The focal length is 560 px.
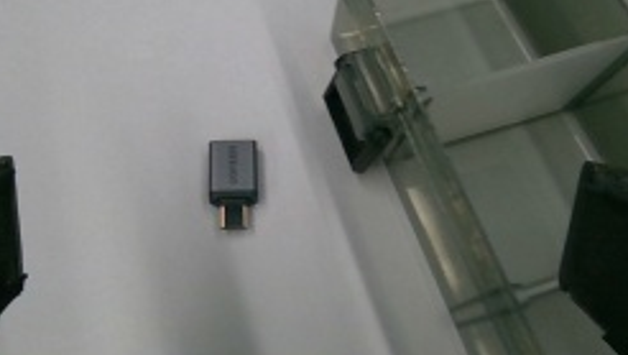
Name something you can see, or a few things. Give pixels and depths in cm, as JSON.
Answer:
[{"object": "open compartment box", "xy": [575, 83], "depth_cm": 16.5}, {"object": "small adapter", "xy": [233, 180], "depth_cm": 16.0}]

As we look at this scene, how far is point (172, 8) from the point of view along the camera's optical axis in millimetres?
188

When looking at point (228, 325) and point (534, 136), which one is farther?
point (534, 136)

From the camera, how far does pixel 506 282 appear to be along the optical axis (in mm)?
126

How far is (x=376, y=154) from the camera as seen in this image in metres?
0.159

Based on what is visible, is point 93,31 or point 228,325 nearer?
point 228,325

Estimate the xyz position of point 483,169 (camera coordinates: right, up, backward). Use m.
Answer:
(0.051, 0.003, -0.177)

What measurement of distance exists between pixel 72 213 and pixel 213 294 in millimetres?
49

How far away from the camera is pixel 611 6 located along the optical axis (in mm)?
158

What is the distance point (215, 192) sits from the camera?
0.519ft

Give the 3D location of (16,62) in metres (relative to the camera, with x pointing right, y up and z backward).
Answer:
(-0.101, 0.039, -0.174)

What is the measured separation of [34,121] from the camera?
0.168 metres

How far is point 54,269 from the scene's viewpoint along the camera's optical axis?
0.503ft

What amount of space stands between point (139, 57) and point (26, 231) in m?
0.067

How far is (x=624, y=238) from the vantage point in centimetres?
8.3

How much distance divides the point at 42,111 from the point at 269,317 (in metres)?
0.097
